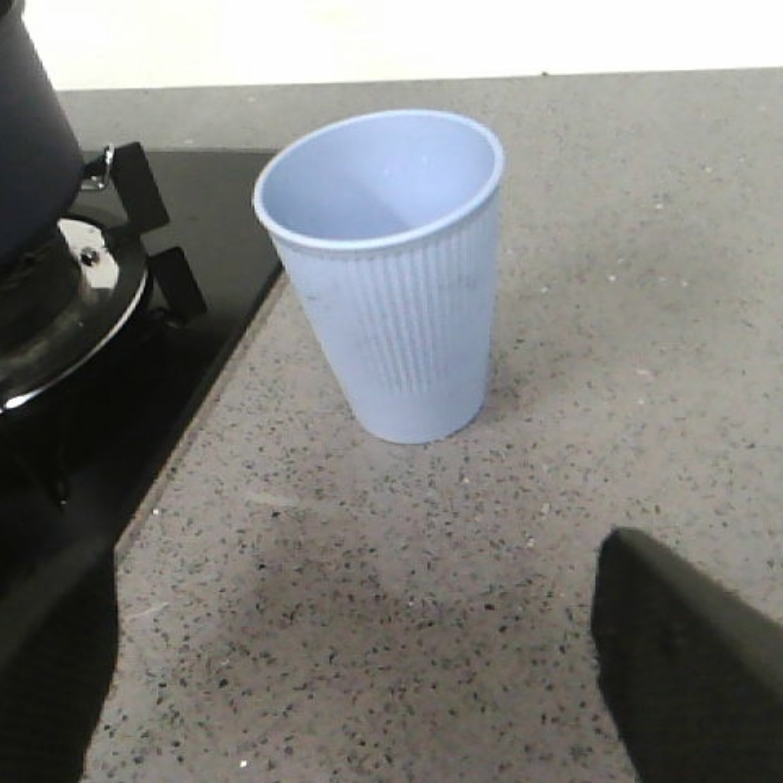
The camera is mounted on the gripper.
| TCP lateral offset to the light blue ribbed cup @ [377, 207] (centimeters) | right by 0.8 |
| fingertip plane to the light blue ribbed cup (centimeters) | 20.4 |
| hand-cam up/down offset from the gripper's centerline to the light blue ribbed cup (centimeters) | up by 2.4 |
